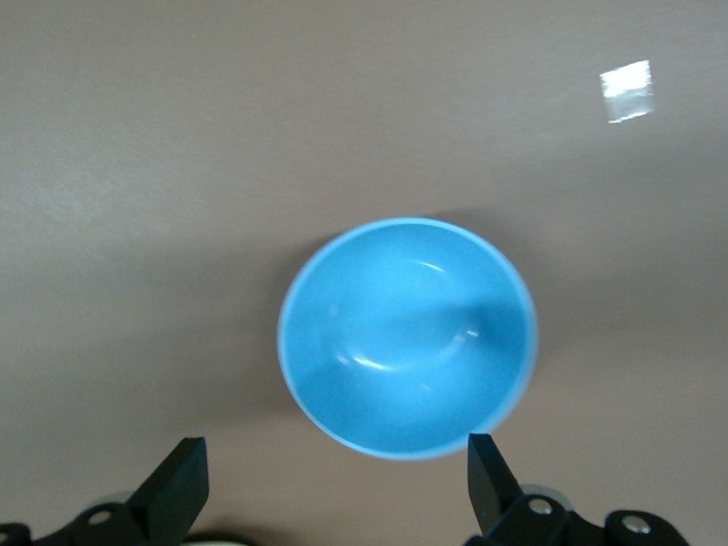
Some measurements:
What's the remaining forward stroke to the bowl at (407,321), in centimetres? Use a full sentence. Along the tool axis, the bowl at (407,321) sits beyond the tool tip by 11.4 centimetres.
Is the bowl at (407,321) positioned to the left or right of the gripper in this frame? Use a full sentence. To reach the bowl at (407,321), the hand has to go right.
